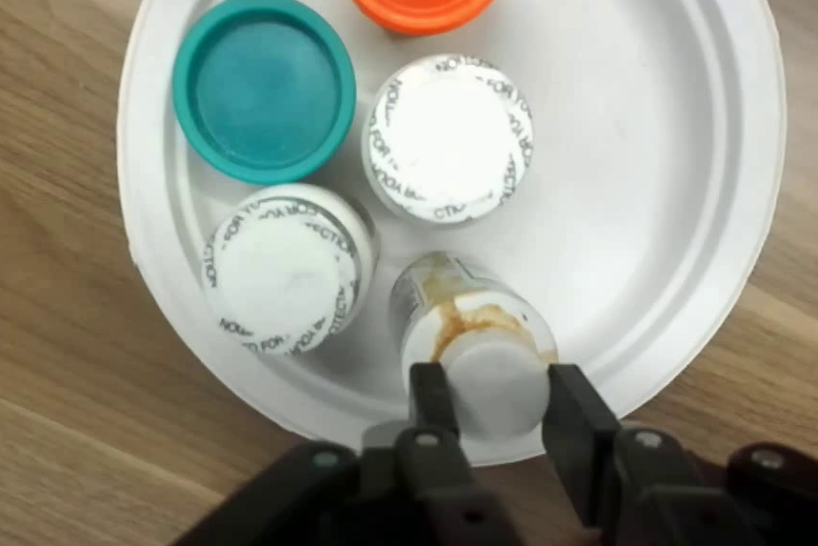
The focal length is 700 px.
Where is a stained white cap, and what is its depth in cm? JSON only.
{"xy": [493, 364], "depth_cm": 16.2}
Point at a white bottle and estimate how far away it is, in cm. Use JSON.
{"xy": [289, 252], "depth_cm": 17.2}
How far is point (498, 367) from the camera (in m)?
0.162
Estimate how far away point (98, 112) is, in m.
0.249
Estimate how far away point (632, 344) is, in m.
0.244
